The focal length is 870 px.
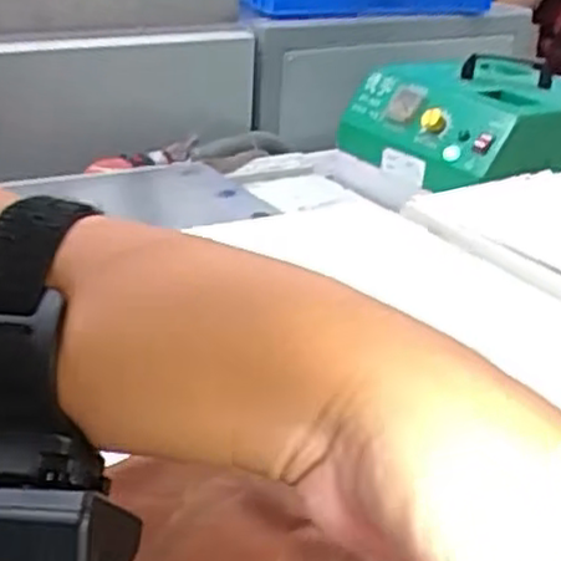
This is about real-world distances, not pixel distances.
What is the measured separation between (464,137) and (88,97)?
0.542m

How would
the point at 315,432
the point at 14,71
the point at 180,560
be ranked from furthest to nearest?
the point at 14,71
the point at 180,560
the point at 315,432

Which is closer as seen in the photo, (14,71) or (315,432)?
(315,432)

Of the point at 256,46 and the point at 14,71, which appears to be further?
the point at 256,46

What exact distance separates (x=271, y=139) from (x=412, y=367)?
4.077 feet

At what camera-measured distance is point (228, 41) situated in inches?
53.68

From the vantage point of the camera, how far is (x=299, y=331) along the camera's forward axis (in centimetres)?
20.8

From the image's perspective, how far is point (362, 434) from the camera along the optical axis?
7.88 inches

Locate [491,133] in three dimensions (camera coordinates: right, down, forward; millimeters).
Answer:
(287, -199, 1181)

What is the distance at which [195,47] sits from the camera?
1274mm

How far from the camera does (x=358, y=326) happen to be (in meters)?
0.211

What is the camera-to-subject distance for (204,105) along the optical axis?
1344mm

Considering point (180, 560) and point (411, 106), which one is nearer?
point (180, 560)

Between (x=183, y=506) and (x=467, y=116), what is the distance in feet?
3.465

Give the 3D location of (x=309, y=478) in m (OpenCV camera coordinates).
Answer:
(0.007, 0.050, 0.220)

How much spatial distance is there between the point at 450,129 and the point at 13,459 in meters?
1.061

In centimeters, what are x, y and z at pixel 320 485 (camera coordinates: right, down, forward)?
(1.0, 5.1, 21.8)

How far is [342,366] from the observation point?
205 millimetres

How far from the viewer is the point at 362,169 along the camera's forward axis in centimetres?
132.5

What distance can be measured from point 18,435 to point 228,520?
0.071 metres

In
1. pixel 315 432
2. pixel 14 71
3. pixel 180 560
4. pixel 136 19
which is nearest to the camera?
pixel 315 432

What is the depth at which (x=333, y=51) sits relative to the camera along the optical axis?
152.4 centimetres

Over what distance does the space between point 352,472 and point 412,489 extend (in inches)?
0.81
